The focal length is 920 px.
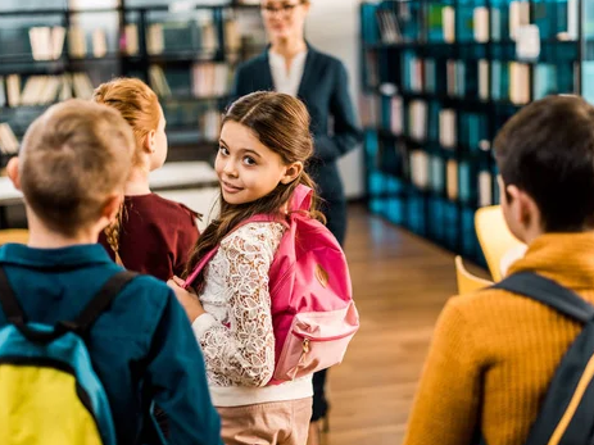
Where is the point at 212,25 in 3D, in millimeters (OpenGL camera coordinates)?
(-722, 1685, -7885)

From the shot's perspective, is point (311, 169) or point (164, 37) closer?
point (311, 169)

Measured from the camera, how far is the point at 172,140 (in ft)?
26.0

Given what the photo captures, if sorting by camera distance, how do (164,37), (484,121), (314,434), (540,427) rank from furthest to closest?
(164,37) > (484,121) > (314,434) > (540,427)

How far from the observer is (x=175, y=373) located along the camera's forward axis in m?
1.30

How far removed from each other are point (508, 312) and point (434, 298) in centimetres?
436

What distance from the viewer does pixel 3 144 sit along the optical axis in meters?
7.42

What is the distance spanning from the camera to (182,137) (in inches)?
315

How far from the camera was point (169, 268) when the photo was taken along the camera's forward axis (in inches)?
80.6

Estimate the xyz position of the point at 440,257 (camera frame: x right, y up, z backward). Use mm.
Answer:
(1034, -249, -6626)

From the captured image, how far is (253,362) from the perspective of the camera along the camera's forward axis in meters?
1.74

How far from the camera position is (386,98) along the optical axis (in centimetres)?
809

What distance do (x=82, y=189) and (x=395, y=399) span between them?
2874 mm

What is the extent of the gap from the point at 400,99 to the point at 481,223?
5.16m

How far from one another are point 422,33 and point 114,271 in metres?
6.14

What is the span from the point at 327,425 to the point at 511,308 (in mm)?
2520

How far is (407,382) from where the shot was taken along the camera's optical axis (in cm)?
416

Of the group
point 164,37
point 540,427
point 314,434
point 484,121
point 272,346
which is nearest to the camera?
point 540,427

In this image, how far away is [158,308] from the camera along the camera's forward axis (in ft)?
4.29

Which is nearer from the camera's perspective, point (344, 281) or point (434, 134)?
point (344, 281)

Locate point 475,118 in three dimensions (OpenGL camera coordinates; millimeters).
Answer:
(1235, 719, -6380)

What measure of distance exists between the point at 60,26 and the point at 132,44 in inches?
27.5

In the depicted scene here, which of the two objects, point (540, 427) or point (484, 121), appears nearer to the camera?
point (540, 427)
